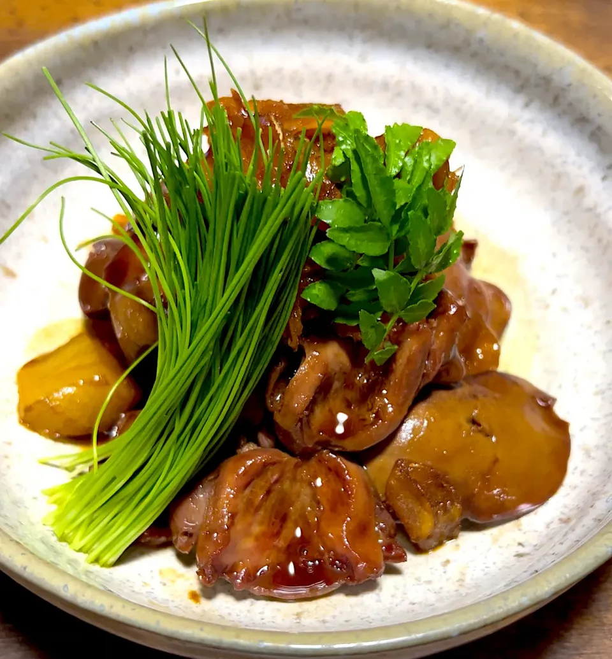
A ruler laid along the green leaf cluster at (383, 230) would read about 2.0 inches.
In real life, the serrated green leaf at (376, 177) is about 0.8 inches long.
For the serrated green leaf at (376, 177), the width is 0.3 inches.
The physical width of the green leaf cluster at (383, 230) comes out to 1.2 inches.
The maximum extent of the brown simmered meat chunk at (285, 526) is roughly 1.9 inches.
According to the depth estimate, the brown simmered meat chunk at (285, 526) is 8.2 inches from the camera.
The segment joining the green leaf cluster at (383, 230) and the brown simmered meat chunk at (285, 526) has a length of 2.7 inches.
